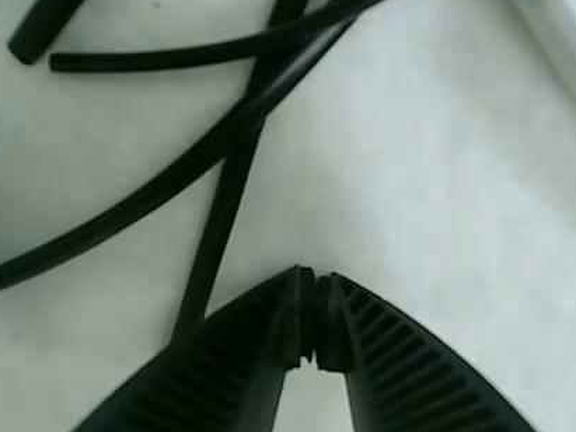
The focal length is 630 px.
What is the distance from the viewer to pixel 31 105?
0.402ft

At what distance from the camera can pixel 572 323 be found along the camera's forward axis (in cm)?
13.1

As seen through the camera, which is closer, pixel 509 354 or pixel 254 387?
pixel 254 387

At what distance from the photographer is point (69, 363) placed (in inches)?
5.60

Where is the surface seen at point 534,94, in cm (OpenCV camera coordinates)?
(4.6, -2.2, 11.5)

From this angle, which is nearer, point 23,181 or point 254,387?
point 254,387

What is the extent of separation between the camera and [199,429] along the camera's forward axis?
0.283ft

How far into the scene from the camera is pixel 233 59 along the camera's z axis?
0.111m

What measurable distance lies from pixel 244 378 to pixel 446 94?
62 mm

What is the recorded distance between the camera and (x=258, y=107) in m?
0.113

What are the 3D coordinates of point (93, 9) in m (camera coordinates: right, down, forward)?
(-0.034, -0.037, 0.115)

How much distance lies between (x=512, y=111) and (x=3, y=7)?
94 millimetres

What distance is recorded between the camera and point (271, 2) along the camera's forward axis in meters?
0.112

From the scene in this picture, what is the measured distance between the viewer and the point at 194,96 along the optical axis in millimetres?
119

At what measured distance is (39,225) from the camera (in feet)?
0.429

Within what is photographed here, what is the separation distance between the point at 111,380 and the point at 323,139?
0.234 feet

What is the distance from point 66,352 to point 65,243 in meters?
0.029

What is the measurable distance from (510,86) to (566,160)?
0.019 m

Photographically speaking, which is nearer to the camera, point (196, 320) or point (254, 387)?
point (254, 387)

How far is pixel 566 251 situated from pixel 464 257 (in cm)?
2.1

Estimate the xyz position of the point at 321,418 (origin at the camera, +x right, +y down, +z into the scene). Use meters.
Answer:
(0.008, 0.046, 0.145)
